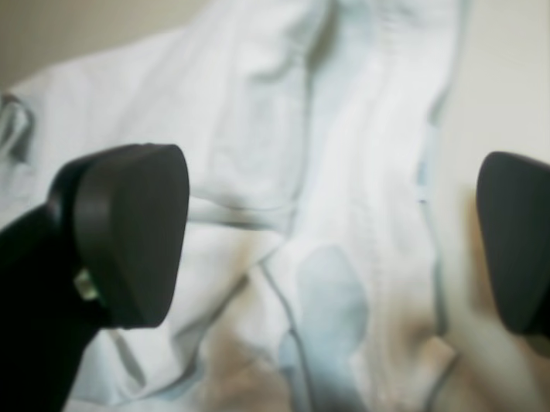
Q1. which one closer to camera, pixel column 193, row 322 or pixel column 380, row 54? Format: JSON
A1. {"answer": "pixel column 380, row 54"}

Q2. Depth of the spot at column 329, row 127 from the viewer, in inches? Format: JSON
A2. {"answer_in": 7.4}

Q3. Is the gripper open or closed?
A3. The gripper is open, with a wide gap between its two fingers.

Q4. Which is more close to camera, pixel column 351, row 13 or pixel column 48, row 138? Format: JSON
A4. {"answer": "pixel column 351, row 13"}

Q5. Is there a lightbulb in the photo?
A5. No, there isn't.

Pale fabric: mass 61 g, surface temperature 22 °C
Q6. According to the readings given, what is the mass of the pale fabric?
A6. The pale fabric has a mass of 61 g.

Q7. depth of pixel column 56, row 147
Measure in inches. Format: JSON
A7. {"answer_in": 13.2}

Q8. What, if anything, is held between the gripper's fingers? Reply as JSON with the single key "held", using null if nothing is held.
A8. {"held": null}

